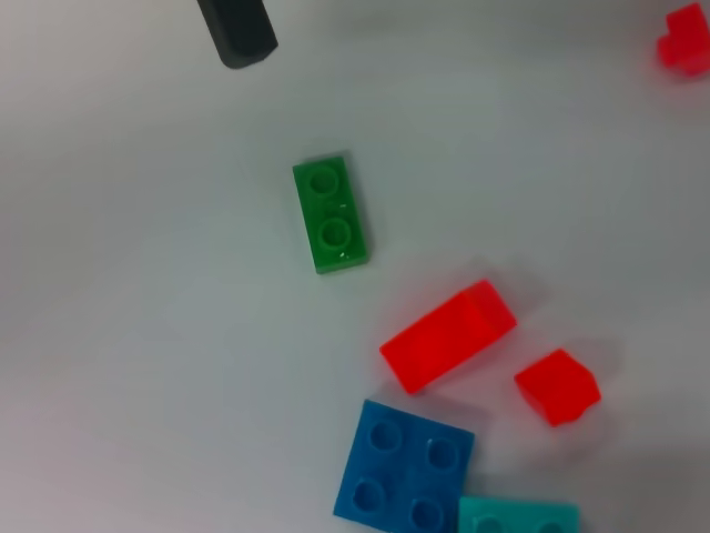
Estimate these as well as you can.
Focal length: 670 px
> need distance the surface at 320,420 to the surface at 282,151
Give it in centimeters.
8.2 centimeters
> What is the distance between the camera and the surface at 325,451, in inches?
7.5 inches
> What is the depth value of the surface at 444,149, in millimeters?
207 millimeters
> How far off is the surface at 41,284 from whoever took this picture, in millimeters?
202 millimeters
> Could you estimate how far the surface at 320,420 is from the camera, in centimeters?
19.3 centimeters
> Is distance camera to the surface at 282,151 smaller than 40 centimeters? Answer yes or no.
yes
